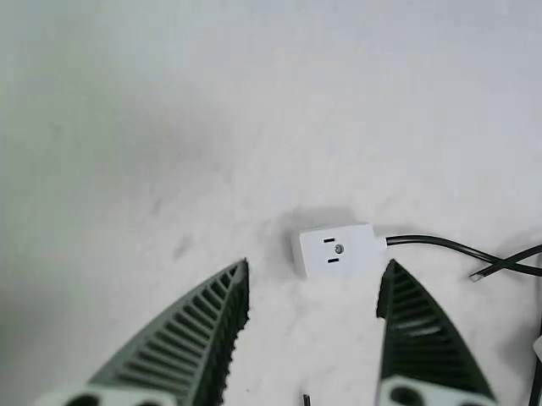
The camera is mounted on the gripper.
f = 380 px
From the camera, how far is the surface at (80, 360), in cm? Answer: 22.0 centimetres
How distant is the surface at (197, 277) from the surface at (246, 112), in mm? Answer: 119 millimetres
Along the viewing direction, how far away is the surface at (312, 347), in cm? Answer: 23.8 centimetres
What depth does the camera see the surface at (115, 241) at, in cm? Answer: 23.8 centimetres
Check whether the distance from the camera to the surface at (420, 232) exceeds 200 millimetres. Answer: yep
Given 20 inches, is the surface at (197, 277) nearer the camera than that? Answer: yep
